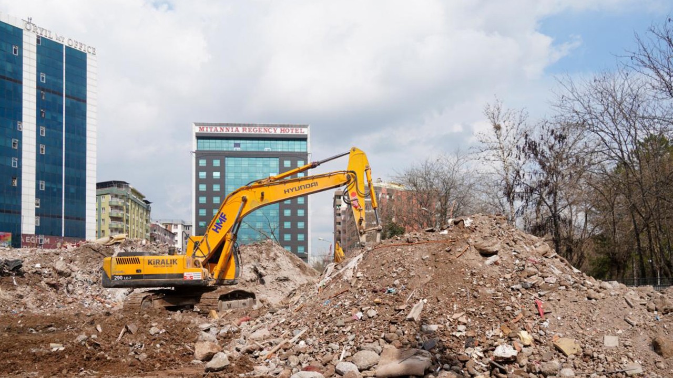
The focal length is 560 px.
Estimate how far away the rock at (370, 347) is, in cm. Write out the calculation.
Opposite edges: (359, 345), (382, 350)
Actual size ≈ 40.5 cm
Size in pixels = √((382 - 359)² + (350 - 345)²) = 24 px
Depth = focal length × actual size / size in pixels = 560 × 40.5 / 24 = 945.0 cm
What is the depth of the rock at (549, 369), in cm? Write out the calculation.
Opposite edges: (539, 368), (560, 368)
Actual size ≈ 34.1 cm
Size in pixels = 560 - 539 = 21 px
Depth = focal length × actual size / size in pixels = 560 × 34.1 / 21 = 909.3 cm
